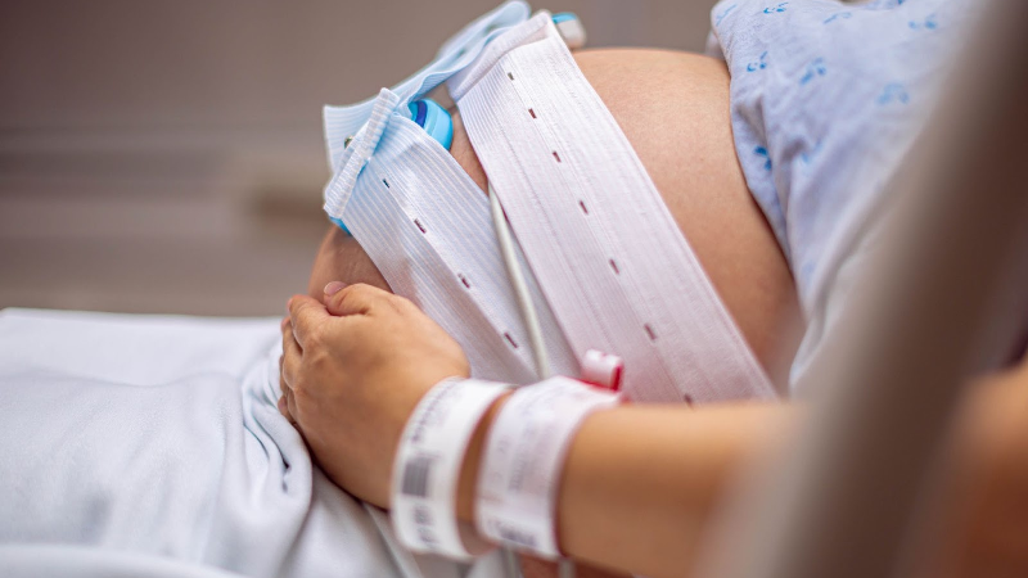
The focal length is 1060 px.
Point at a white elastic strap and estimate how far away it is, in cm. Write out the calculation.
Position in the image: (599, 226)
Edges: (487, 49), (711, 400)
Apparent span = √((711 − 487)² + (400 − 49)²) = 416 px
Physical span ≈ 20.4 cm
Depth = focal length × physical span ÷ apparent span = 1060 × 20.4 ÷ 416 = 52.0 cm
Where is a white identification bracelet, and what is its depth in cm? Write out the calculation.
Position in the image: (438, 468)
Edges: (423, 551), (454, 378)
Apparent span = √((454 − 423)² + (551 − 378)²) = 176 px
Physical span ≈ 6.9 cm
Depth = focal length × physical span ÷ apparent span = 1060 × 6.9 ÷ 176 = 41.6 cm
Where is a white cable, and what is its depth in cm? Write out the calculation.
Position in the image: (519, 285)
Edges: (488, 185), (545, 378)
Apparent span = √((545 − 488)² + (378 − 185)²) = 201 px
Physical span ≈ 9.9 cm
Depth = focal length × physical span ÷ apparent span = 1060 × 9.9 ÷ 201 = 52.2 cm
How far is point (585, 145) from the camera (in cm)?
53.6
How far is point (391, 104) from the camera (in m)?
0.586
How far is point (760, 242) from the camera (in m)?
0.505
